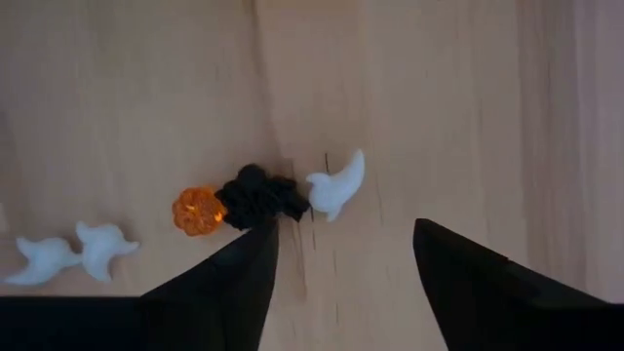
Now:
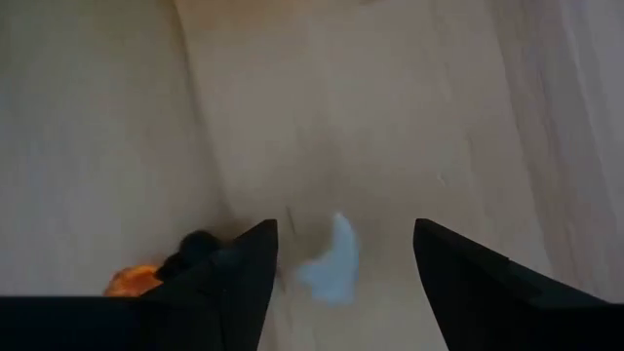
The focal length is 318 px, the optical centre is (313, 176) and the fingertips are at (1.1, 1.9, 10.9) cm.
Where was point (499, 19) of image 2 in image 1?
[522, 18]
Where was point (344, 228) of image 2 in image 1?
[359, 162]
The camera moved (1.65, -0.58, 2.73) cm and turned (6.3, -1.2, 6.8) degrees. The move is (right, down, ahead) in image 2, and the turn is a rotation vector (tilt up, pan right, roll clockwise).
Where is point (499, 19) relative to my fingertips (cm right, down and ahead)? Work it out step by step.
Match in image 1: (522, 18)
Lens distortion: small
Corrected for the turn = (522, 18) rotated by (-6.3, 1.2, -6.8) degrees = (503, 35)
Disparity in y = 35 - 19 = 16 px
Pixels from centre = 35 - 176 = -141 px
Depth = (focal length * move down - pixels from centre * move ahead) / disparity = (318 * (-0.58) - (-141) * 2.73) / 16 = (-184.44 - (-384.93)) / 16 = 200.49 / 16 = 12.5 cm
Right of the camera ≈ 7.4 cm
Down from the camera ≈ -6.3 cm
From the fingertips = (right, down, depth) - fingertips = (7.4, -6.3, 12.5) - (1.1, 1.9, 10.9) = (6.3, -8.2, 1.6) cm
Between the fingers? no
